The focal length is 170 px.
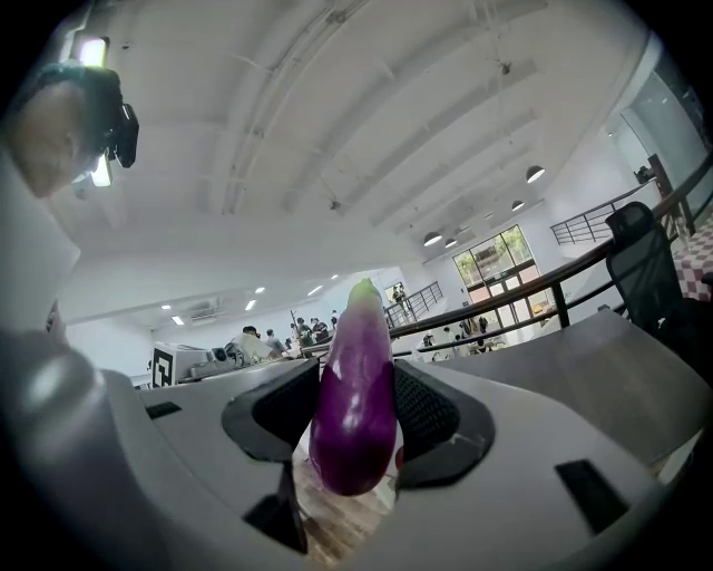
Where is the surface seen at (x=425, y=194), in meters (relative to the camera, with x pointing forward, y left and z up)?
(4.397, -1.980, 2.380)

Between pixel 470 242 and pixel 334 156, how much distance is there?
675.7 centimetres

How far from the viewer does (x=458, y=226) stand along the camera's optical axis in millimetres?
6158

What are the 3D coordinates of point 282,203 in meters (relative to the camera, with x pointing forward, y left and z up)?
(2.929, 1.455, 1.407)

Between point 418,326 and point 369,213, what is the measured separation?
4095 millimetres

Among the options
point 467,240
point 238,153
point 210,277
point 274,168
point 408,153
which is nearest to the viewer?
point 238,153

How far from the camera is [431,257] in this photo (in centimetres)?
722.0

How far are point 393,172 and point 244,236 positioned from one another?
3283 mm

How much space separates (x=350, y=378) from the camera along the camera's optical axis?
0.085 metres

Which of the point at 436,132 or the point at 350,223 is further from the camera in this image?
the point at 350,223

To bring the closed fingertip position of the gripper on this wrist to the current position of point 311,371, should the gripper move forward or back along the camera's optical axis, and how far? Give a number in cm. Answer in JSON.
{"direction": "back", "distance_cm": 2.3}

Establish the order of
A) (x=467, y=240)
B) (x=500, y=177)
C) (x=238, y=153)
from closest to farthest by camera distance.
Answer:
(x=238, y=153) → (x=500, y=177) → (x=467, y=240)

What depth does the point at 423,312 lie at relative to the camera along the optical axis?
18.424ft

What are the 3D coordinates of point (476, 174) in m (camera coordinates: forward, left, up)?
(3.960, -3.615, 3.083)

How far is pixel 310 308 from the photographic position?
21.026 ft

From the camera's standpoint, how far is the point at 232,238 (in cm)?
215.6

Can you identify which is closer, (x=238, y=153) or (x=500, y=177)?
(x=238, y=153)

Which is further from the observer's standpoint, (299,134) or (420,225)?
(420,225)

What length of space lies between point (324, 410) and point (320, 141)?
2.938 m

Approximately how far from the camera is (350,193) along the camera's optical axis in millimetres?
3616

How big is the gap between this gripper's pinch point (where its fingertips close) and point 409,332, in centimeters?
133.0

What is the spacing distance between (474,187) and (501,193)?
5.735ft

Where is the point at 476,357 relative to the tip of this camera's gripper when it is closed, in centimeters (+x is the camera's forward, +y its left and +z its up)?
(70.2, -71.4, -43.2)

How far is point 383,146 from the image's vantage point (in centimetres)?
264.8

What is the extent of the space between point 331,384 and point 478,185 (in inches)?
263.62

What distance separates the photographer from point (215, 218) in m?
2.034

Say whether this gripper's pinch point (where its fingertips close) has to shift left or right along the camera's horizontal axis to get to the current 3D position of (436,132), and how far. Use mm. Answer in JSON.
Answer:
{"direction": "right", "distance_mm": 1519}
